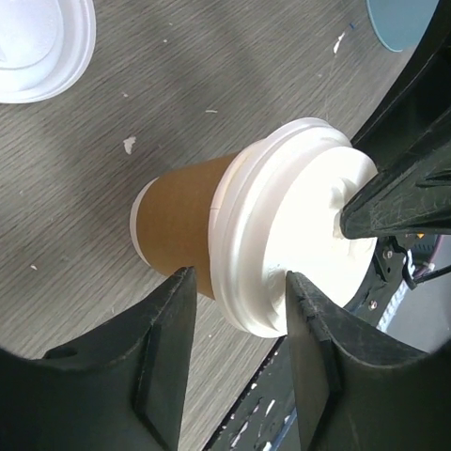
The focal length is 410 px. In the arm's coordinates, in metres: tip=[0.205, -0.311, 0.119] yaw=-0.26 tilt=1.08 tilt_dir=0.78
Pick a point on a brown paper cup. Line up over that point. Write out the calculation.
Brown paper cup: at (178, 219)
Spot straight below the gripper: (239, 276)
Gap right in the image ~ 0.004 m
Gap up in the image ~ 0.022 m
Image right, in the arm's axes = (cos(yaw), sin(yaw)) = (cos(-0.26), sin(-0.26)) = (0.966, -0.257)
Image up, in the arm's axes = (-sin(yaw), cos(yaw)) = (0.257, 0.966)
Move = gap right * image right + gap up * image up = 0.004 * (0.966, -0.257) + 0.022 * (0.257, 0.966) = (0.010, 0.020) m
Goal = tip + move = (0.205, -0.311) + (0.010, 0.020) = (0.215, -0.291) m
Length of the move = sqrt(0.010**2 + 0.020**2) = 0.022 m
Lined up to begin with (within 0.02 m)? 0.022 >= 0.02, so no
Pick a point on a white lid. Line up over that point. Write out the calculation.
White lid: at (289, 226)
Spot straight below the gripper: (239, 276)
Gap right in the image ~ 0.009 m
Gap up in the image ~ 0.019 m
Image right, in the arm's axes = (cos(yaw), sin(yaw)) = (cos(-0.26), sin(-0.26)) = (0.966, -0.257)
Image up, in the arm's axes = (-sin(yaw), cos(yaw)) = (0.257, 0.966)
Move = gap right * image right + gap up * image up = 0.009 * (0.966, -0.257) + 0.019 * (0.257, 0.966) = (0.014, 0.016) m
Goal = tip + move = (0.205, -0.311) + (0.014, 0.016) = (0.219, -0.295) m
Length of the move = sqrt(0.014**2 + 0.016**2) = 0.021 m
Lined up to begin with (within 0.02 m)? 0.021 >= 0.02, so no
